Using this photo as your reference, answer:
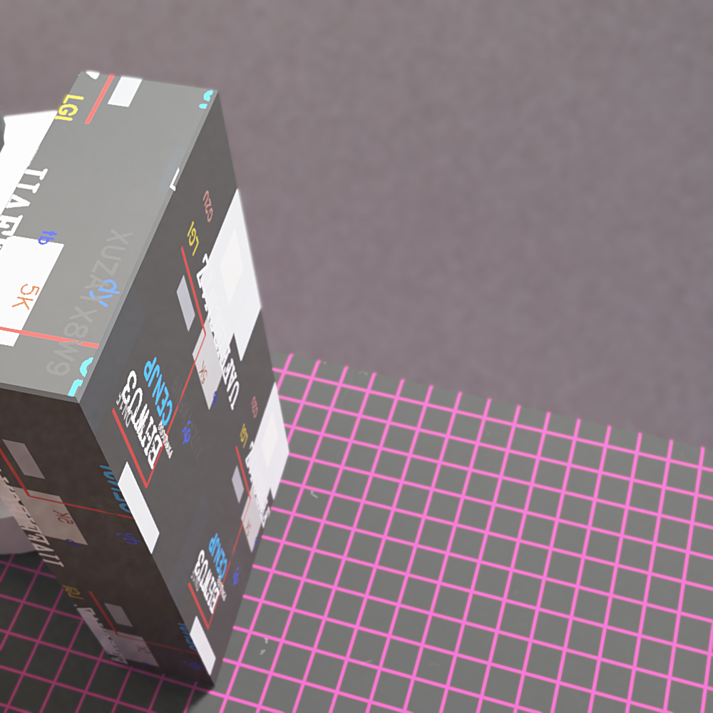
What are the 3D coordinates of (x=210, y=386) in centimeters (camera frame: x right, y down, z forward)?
(-3.9, 0.8, 29.8)

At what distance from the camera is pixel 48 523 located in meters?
0.274

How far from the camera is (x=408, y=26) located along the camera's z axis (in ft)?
2.243

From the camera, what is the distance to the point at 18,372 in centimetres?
21.8

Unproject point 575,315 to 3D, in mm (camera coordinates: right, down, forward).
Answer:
(172, -32, 869)

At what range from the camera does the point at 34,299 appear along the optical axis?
0.229 m

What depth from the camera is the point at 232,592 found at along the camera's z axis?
14.20 inches

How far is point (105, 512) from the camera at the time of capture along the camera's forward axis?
0.258 m

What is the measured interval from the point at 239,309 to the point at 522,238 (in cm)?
52.9

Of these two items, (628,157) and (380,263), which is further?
(380,263)

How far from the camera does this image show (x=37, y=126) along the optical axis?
318 millimetres

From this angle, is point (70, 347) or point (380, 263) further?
point (380, 263)

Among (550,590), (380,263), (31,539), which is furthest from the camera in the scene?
(380,263)

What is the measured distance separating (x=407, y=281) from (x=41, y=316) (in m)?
0.681

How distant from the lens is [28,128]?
31.7 cm

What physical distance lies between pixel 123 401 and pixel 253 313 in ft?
0.309

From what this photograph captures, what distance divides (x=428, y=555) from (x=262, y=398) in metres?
0.083

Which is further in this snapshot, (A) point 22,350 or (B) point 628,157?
(B) point 628,157

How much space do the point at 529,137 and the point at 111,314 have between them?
0.547 meters

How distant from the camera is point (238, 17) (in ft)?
2.357

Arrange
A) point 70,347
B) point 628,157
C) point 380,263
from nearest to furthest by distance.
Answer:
1. point 70,347
2. point 628,157
3. point 380,263

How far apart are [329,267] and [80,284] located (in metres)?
0.686

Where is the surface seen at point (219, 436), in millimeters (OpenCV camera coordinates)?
(-39, 23, 314)
